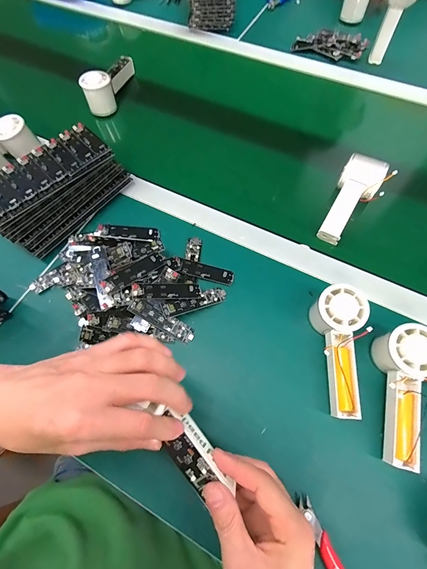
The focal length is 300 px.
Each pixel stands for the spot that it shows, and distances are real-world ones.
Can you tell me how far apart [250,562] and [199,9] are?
0.96 m

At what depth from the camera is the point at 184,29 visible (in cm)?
75.1

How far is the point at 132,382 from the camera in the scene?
0.21 m

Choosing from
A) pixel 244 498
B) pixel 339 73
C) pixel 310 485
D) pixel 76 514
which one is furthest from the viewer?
pixel 339 73

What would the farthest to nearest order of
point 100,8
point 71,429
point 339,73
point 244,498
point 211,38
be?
1. point 100,8
2. point 211,38
3. point 339,73
4. point 244,498
5. point 71,429

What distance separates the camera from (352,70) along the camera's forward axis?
64.9 cm

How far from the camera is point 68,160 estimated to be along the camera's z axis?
0.46m

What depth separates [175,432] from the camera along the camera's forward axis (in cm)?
23.7

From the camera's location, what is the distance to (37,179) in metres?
0.44

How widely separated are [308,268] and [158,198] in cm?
27.5

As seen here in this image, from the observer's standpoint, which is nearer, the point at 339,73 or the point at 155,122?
the point at 339,73

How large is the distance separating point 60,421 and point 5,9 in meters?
1.18

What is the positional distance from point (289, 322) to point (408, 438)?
18.4cm

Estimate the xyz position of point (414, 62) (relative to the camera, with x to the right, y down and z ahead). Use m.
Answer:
(0.537, -0.593, 0.795)

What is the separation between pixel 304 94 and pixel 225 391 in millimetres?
934

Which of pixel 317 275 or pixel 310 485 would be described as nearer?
pixel 310 485

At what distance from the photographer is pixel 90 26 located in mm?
844

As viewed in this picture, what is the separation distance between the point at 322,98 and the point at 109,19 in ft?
2.15

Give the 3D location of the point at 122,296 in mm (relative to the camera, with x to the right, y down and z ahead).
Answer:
(-119, 15, 388)

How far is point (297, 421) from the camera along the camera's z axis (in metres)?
0.39

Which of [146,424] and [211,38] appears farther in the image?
[211,38]

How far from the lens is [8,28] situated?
33.64 inches

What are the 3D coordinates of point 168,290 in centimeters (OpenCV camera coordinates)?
(-6.1, 0.8, 40.4)
